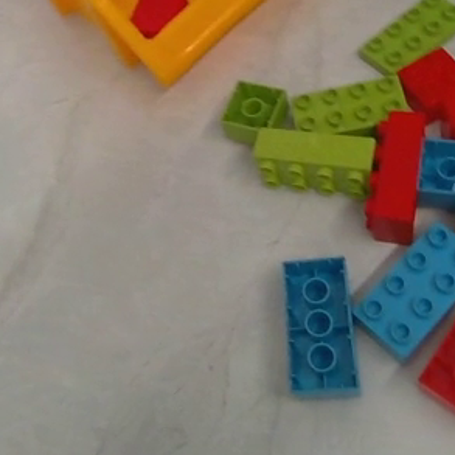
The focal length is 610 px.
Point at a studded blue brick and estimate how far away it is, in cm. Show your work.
Position in the image: (440, 266)
Endpoints: (396, 266), (448, 312)
Size in the image = √((448 − 396)² + (312 − 266)²) = 69 px
Physical size ≈ 3.1 cm
Depth = focal length × physical size ÷ size in the image = 610 × 3.1 ÷ 69 = 27.4 cm
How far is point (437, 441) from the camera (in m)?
0.27
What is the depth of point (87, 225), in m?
0.38
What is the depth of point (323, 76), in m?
0.39
